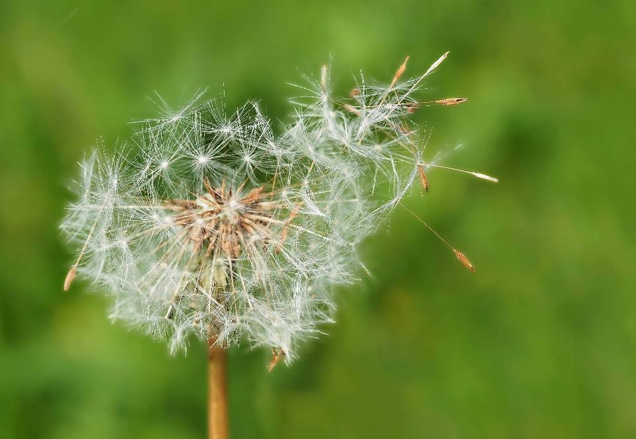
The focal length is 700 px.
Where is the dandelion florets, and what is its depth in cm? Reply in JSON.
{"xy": [244, 214], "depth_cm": 8.7}
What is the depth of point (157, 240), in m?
0.09
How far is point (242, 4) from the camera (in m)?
0.12
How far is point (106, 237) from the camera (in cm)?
9.0
